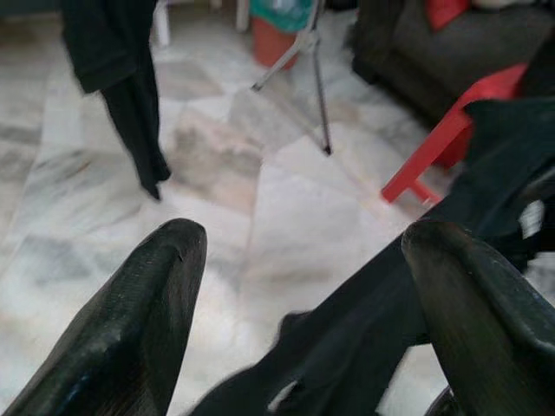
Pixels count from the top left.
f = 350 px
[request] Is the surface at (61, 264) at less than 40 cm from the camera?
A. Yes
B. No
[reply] B
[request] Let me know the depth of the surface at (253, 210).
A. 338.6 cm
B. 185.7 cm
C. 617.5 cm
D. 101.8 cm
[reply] D
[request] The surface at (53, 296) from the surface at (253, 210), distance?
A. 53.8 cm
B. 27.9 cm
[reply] A
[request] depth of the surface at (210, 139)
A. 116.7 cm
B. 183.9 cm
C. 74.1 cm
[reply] A
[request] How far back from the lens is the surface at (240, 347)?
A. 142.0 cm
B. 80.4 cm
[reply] B
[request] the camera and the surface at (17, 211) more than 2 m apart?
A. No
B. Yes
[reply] A
